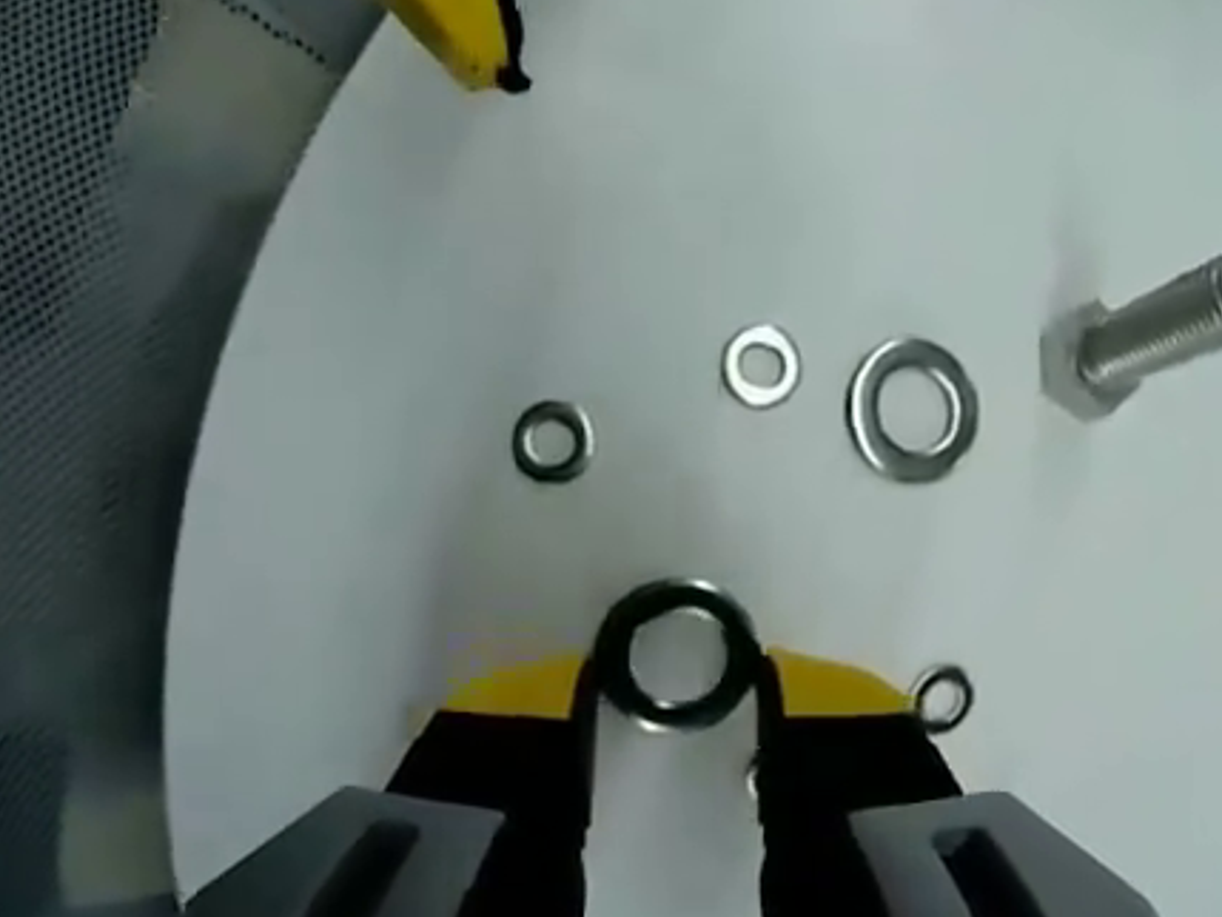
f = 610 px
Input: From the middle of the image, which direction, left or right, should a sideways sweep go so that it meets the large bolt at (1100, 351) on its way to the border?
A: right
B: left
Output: A
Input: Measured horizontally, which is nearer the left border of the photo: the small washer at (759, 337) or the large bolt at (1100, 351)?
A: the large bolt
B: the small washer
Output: B
